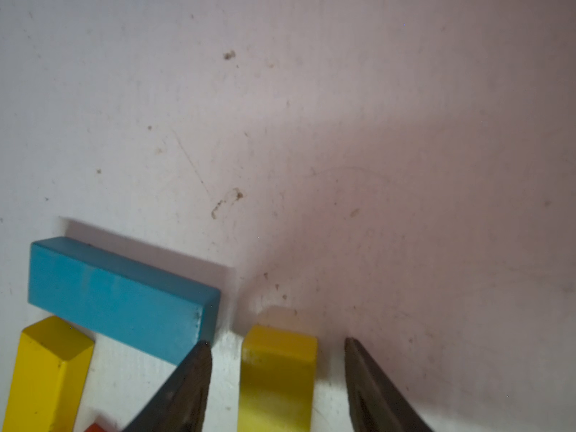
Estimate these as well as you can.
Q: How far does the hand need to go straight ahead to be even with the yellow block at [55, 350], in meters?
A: Approx. 0.015 meters.
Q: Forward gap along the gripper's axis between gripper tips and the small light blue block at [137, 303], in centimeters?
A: Still 1.2 centimeters.
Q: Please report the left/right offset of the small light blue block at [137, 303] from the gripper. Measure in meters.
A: Close to 0.062 meters to the left.
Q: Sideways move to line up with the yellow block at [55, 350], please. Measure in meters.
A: For the yellow block at [55, 350]: 0.112 meters to the left.
